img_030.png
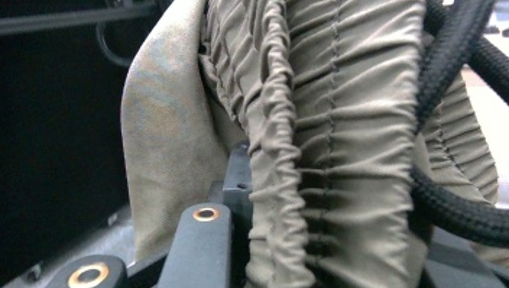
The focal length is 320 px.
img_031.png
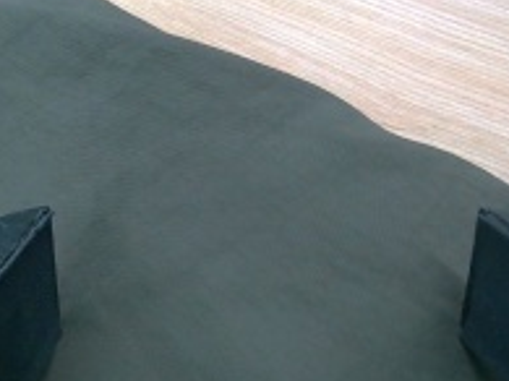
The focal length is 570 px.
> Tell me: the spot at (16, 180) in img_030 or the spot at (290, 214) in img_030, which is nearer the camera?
spot at (290, 214) in img_030
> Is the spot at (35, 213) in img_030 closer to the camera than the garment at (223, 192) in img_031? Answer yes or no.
no
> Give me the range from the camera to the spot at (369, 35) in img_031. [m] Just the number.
0.21
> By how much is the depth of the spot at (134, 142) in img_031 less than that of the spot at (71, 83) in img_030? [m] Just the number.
1.09
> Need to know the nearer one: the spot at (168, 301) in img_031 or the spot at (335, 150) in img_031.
spot at (168, 301) in img_031
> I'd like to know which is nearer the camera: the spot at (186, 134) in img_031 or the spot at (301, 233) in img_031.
spot at (301, 233) in img_031
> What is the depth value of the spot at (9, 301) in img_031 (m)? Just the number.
0.08
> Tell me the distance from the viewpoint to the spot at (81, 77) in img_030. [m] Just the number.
1.29
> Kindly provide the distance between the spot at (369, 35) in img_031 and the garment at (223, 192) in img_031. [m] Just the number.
0.09
